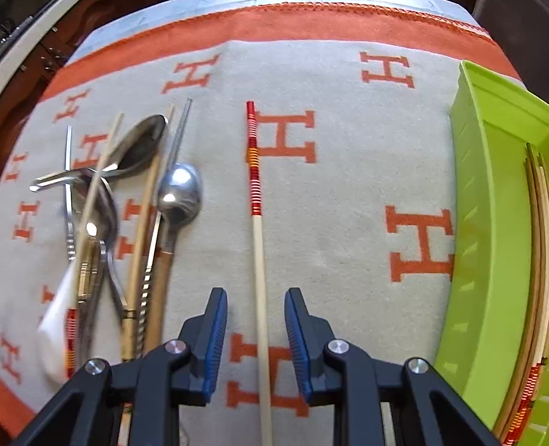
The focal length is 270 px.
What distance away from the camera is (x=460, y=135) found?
14.4 cm

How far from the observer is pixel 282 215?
15.6 centimetres

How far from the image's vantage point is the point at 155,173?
0.174 metres

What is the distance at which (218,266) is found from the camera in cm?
15.0

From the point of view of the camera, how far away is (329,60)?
19.5 cm

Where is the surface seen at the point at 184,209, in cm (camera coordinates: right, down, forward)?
(-5.5, -0.8, 15.9)

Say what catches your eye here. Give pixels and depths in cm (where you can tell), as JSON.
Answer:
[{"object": "green tray", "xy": [487, 275]}, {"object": "lone red-banded chopstick", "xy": [259, 275], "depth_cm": 14.4}]

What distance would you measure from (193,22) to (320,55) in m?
0.176

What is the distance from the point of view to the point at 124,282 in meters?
0.154

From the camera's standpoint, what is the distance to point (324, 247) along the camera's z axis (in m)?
0.147

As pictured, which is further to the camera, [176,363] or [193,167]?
[193,167]

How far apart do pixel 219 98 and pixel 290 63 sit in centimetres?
6.8

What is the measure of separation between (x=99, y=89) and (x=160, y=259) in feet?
0.765

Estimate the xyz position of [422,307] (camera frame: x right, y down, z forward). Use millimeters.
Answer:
(83, 46, 128)

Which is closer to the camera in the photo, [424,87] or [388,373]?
[388,373]

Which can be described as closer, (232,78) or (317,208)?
(317,208)

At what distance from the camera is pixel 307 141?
6.70 inches

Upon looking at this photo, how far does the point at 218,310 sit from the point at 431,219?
13.0cm
